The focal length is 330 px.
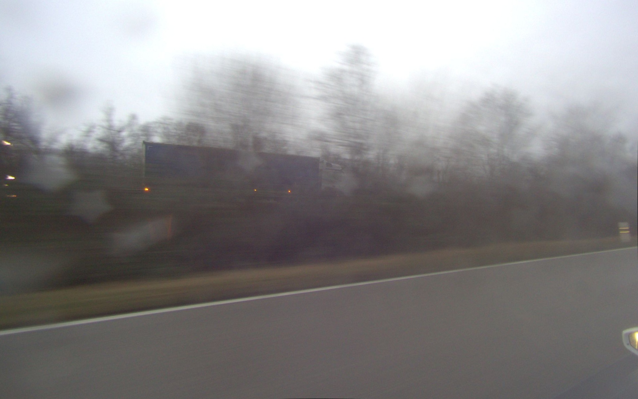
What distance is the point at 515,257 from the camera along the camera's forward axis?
353 inches

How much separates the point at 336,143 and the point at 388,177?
2.46 meters

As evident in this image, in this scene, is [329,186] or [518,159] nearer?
[329,186]

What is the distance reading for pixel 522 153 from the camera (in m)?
19.7

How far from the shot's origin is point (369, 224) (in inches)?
459

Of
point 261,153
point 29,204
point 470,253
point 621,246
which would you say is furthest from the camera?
point 621,246

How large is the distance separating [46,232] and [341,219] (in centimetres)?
768

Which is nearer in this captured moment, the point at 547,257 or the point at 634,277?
the point at 634,277

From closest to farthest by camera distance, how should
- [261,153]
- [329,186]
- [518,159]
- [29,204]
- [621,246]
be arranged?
[29,204], [261,153], [329,186], [621,246], [518,159]

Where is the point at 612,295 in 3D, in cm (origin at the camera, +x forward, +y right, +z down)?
(555, 494, 153)

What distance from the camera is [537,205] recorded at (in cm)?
1786

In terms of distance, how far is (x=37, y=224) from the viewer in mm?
6969

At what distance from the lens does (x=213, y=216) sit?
8.88m

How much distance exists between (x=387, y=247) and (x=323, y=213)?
149 inches

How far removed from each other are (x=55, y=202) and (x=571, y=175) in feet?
82.8

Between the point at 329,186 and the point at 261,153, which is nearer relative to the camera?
the point at 261,153

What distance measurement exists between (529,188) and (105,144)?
25421 mm

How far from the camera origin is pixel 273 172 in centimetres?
1046

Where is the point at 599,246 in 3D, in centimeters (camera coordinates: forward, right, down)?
(1184, 1006, 154)

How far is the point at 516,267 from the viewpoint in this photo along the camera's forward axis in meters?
7.74

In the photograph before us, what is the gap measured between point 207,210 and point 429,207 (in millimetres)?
8432

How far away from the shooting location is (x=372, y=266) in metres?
7.45

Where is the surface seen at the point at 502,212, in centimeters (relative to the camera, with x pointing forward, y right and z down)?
(1642, 908, 50)
